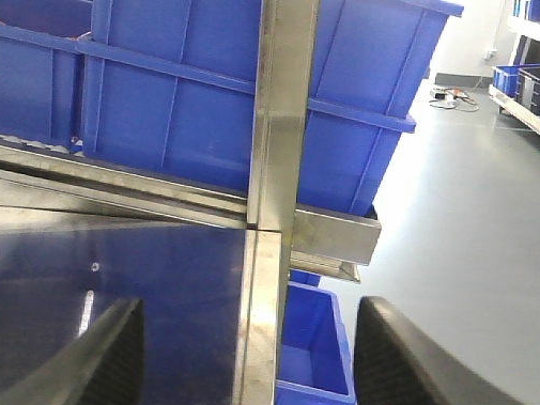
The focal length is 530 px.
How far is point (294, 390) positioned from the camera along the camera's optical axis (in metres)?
1.025

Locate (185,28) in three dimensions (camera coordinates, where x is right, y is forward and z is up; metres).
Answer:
(-0.114, 0.710, 0.234)

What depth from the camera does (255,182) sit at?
70.6 centimetres

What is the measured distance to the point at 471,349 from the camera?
2029 millimetres

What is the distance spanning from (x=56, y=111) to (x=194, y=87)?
0.763 feet

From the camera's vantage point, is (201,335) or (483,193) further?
(483,193)

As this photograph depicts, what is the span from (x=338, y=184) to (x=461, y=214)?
7.862ft

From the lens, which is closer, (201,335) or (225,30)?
(201,335)

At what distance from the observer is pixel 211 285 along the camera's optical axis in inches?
23.52

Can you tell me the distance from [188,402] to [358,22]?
20.39 inches

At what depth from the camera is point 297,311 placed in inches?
54.02

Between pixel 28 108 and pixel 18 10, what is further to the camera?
pixel 18 10

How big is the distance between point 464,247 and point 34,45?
7.833ft

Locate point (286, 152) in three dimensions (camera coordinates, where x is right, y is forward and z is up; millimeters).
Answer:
(20, 681, 65)

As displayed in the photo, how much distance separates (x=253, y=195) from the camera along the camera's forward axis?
0.715 m

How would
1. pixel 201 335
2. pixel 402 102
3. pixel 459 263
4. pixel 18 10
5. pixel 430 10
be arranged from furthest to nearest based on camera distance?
1. pixel 459 263
2. pixel 18 10
3. pixel 402 102
4. pixel 430 10
5. pixel 201 335

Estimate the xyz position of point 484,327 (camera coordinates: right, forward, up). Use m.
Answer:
(0.853, 2.153, -0.499)

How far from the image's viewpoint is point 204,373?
475mm

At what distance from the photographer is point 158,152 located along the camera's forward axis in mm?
790

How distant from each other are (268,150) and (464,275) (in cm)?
204.9

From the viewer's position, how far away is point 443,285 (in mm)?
2398

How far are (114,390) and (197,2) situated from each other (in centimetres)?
67.3

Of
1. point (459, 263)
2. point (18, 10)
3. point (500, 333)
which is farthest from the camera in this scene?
point (459, 263)
